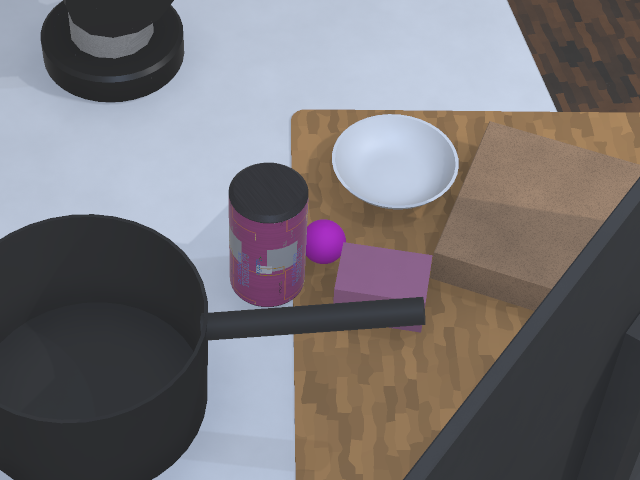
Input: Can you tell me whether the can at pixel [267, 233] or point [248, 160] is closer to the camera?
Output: The can at pixel [267, 233].
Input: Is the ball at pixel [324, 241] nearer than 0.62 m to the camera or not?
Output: No.
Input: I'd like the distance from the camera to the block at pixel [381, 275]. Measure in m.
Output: 1.27 m.
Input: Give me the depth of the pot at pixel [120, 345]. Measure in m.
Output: 1.26 m.
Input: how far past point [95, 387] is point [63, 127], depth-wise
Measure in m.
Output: 0.19 m.
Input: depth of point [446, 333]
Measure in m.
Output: 1.29 m.
